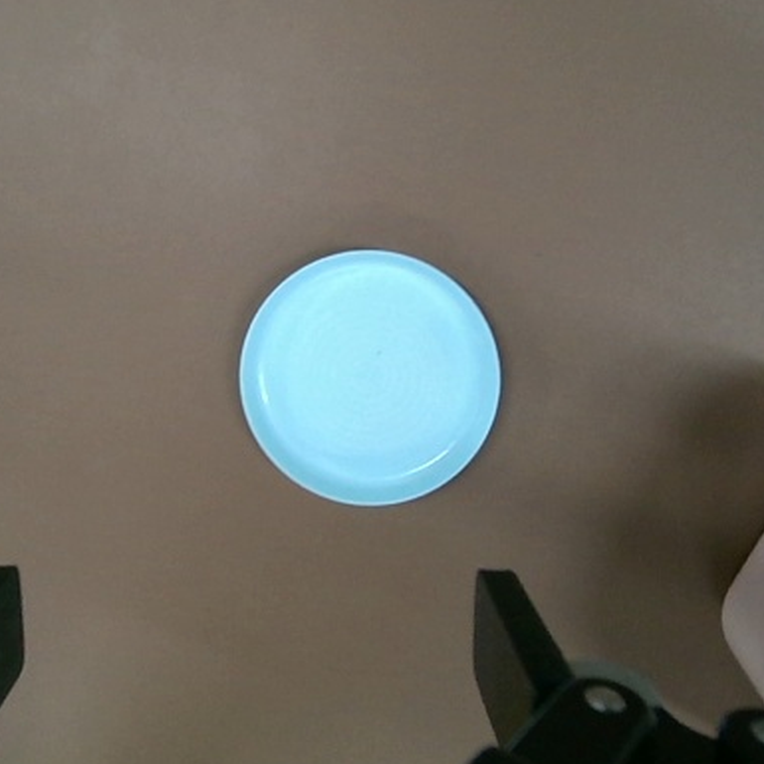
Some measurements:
In this wrist-cam shot, is the blue plate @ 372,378 right of the fingers?
yes
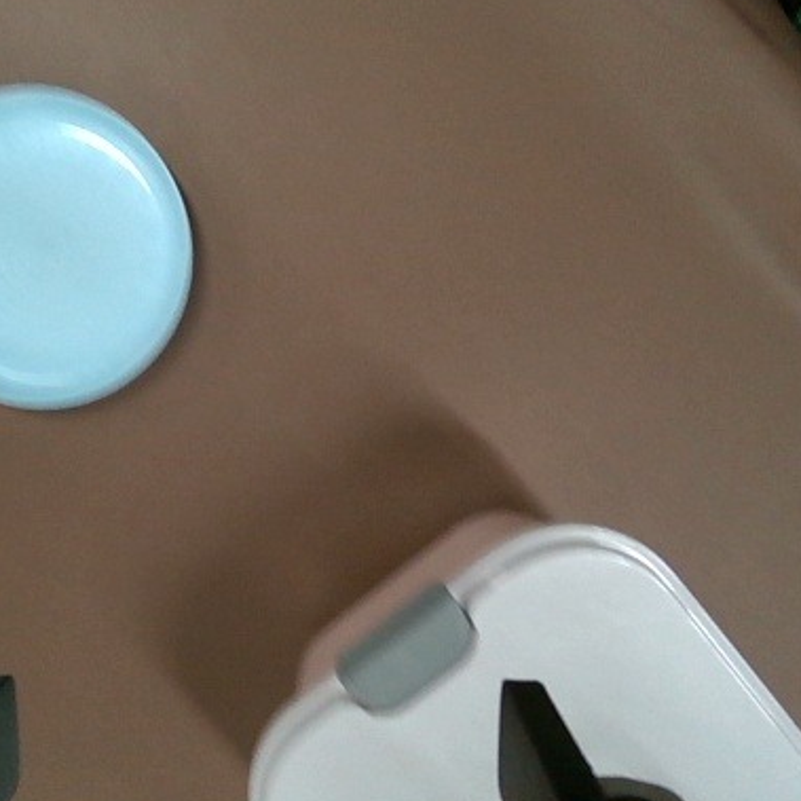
In this wrist-cam shot, is the blue plate @ 34,246 right of the fingers?
no
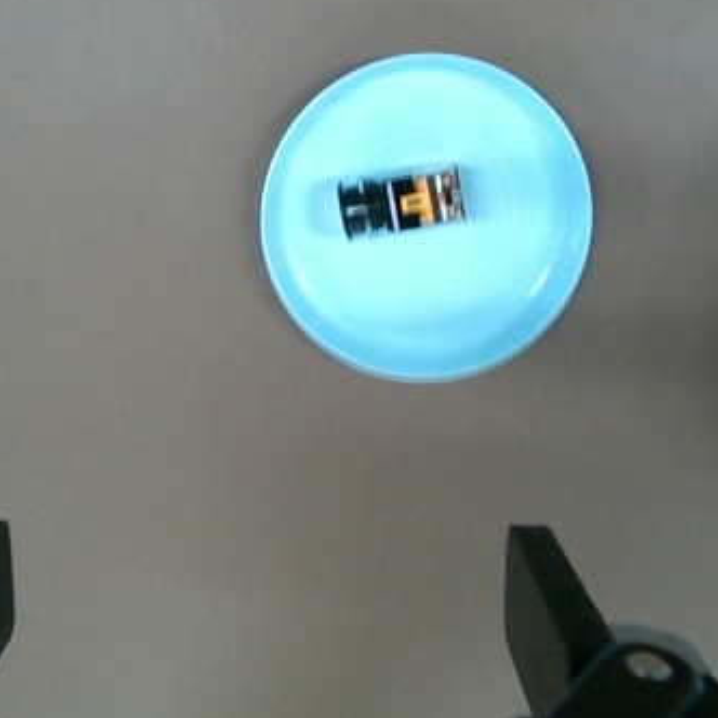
In this wrist-cam shot, is the switch @ 396,200 right of the fingers?
yes
